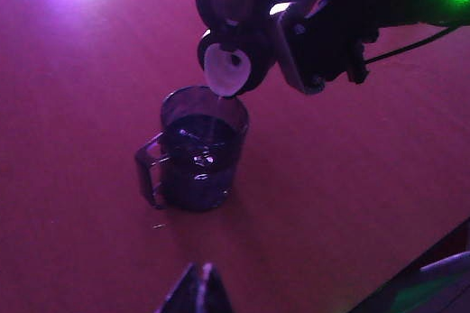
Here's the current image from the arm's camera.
In this image, the tall black cylindrical thermos cup at pixel 246,34 sits on the gripper's right.
Moving straight along its axis, the tool tip reaches the level of the tall black cylindrical thermos cup at pixel 246,34 after 0.25 meters.
